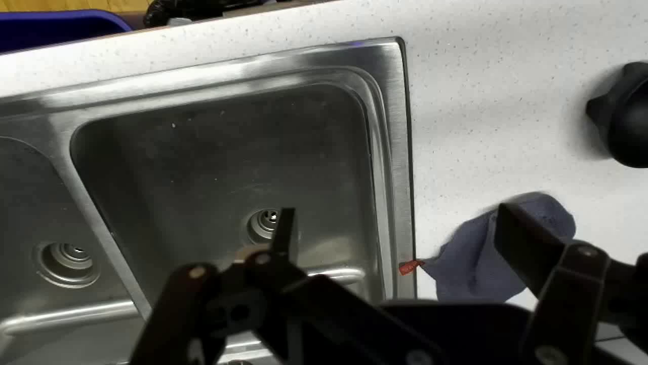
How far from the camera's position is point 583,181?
500mm

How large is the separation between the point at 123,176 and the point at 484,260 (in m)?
0.531

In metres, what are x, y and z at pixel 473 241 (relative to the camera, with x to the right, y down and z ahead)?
(0.202, 0.087, 0.512)

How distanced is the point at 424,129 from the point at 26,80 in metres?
0.444

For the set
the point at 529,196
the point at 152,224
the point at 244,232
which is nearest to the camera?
the point at 529,196

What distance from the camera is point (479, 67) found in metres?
0.415

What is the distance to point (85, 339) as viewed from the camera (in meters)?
0.727

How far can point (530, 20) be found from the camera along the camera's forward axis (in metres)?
0.394

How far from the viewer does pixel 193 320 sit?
8.9cm

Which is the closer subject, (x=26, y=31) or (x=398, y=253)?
(x=398, y=253)

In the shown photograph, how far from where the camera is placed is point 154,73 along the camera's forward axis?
1.301ft

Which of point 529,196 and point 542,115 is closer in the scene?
point 542,115

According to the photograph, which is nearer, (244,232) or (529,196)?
(529,196)

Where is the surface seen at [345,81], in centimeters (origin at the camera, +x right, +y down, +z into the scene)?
(2.0, -10.8, 41.5)

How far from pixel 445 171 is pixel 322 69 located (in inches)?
8.14

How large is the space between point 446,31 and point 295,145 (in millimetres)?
283

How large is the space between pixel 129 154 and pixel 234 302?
1.760 ft

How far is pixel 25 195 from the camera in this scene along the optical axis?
604 millimetres

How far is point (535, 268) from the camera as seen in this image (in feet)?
0.421

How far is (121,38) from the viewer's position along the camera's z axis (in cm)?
37.9

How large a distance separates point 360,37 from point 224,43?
0.468ft

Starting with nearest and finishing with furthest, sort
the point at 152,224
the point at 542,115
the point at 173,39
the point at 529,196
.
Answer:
1. the point at 173,39
2. the point at 542,115
3. the point at 529,196
4. the point at 152,224

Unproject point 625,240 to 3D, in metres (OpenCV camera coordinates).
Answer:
(0.450, 0.094, 0.557)
